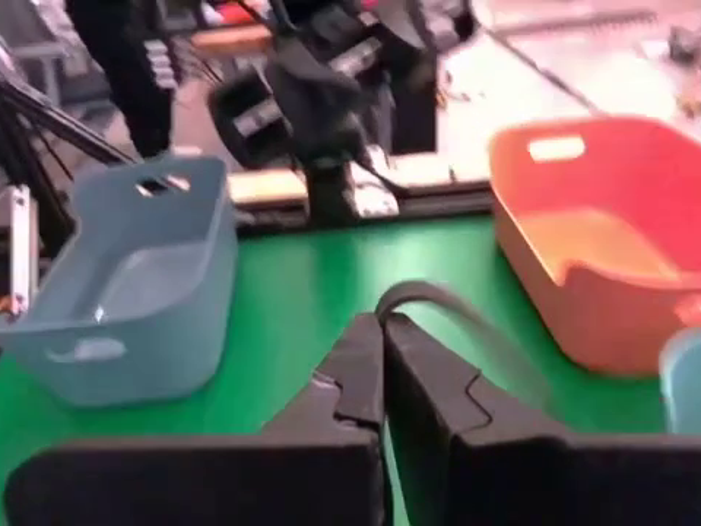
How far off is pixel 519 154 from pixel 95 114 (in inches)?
98.07

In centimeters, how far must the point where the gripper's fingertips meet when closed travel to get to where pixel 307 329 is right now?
37.3

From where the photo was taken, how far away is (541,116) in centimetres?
278.7

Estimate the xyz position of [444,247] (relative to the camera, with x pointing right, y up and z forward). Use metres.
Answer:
(0.111, 0.018, 0.565)

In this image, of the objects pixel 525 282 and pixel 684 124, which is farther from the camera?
pixel 684 124

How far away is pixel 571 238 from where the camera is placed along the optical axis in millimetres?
547

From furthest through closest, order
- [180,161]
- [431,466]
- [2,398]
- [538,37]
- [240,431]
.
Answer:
[538,37] → [180,161] → [2,398] → [240,431] → [431,466]

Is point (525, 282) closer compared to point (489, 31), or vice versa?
point (525, 282)

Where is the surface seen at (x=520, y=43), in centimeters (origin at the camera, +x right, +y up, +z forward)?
(139.4, 180.5, 391.7)

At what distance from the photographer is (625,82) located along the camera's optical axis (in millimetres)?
3067

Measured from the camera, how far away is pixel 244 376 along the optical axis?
17.11 inches

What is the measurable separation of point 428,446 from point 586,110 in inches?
125.24

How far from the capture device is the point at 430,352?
83mm

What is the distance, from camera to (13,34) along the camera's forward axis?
2.204 m

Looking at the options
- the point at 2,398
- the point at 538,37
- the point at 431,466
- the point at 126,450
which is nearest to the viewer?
the point at 126,450

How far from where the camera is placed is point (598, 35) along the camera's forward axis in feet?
12.573

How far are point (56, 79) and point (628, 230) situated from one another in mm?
2664

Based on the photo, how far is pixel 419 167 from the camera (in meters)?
0.705

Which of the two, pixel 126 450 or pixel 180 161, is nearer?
pixel 126 450

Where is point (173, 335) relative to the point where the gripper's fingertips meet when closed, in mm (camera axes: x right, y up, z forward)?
(-143, -38, 251)

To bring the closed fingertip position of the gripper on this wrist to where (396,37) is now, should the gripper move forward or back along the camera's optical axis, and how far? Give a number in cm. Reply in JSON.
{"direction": "forward", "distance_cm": 17.5}

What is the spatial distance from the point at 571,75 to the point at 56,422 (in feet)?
11.954

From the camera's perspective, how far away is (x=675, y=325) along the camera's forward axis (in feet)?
1.129

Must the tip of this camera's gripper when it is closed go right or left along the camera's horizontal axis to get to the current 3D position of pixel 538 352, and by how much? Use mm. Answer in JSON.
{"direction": "right", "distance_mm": 161}

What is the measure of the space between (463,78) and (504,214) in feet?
10.634

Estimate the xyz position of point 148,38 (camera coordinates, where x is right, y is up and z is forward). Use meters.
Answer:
(-0.769, 0.852, 1.753)

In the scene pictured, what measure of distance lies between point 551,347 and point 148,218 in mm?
477
